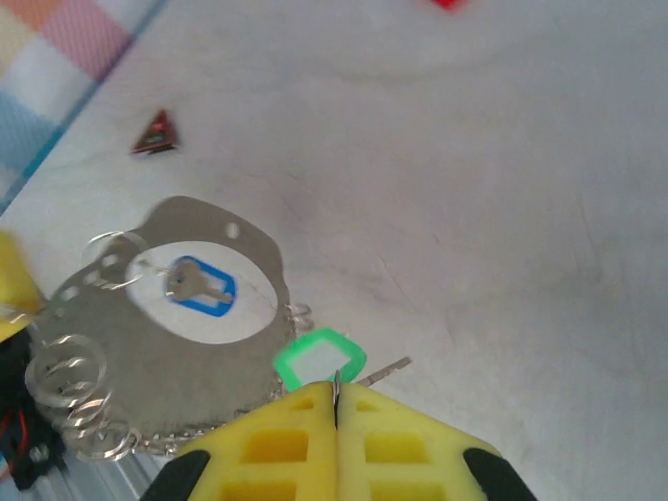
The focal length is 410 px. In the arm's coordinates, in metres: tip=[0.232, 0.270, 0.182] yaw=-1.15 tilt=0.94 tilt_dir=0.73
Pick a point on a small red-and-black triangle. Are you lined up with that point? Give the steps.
Small red-and-black triangle: pixel (159, 138)
Spot straight below the gripper: (450, 422)
Gap right in the image ≈ -0.274 m
Gap up in the image ≈ 0.293 m
Image right, in the arm's axes = (cos(yaw), sin(yaw)) = (cos(-1.15), sin(-1.15)) = (0.408, -0.913)
Image up, in the arm's axes = (-sin(yaw), cos(yaw)) = (0.913, 0.408)
Move = gap right × image right + gap up × image up = -0.274 × (0.408, -0.913) + 0.293 × (0.913, 0.408) = (0.156, 0.370) m
New position = tip + move = (0.232, 0.270) + (0.156, 0.370) = (0.388, 0.640) m
Length of the move = √(0.156² + 0.370²) = 0.402 m
Lined up (within 0.02 m)? 0.402 ≥ 0.02, so no
